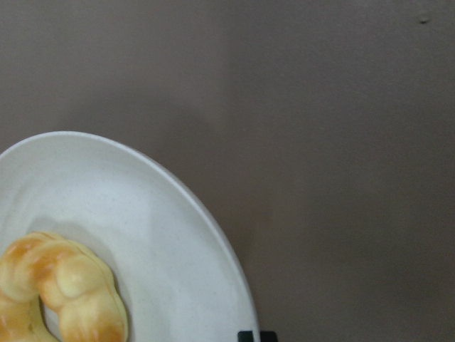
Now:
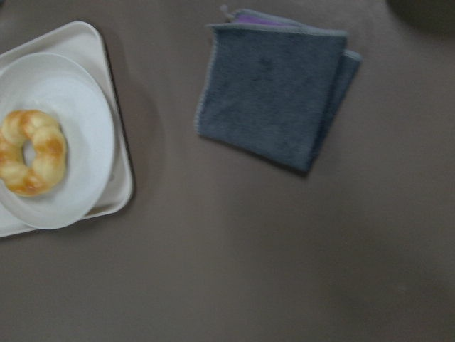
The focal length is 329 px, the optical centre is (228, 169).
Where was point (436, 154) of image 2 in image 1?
out of view
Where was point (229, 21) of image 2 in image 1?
out of view
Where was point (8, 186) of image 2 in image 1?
out of view
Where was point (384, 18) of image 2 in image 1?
out of view
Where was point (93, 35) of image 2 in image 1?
out of view
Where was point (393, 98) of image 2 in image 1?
out of view
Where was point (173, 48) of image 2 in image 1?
out of view
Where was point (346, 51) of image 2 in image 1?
out of view
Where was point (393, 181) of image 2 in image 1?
out of view
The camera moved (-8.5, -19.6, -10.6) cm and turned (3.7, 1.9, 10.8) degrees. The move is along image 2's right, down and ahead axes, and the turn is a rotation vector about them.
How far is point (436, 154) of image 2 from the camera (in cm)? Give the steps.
In image 1: out of view, so can't triangulate
Depth ≈ 27.8 cm
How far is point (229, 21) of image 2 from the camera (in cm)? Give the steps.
In image 1: out of view, so can't triangulate
Depth ≈ 32.5 cm
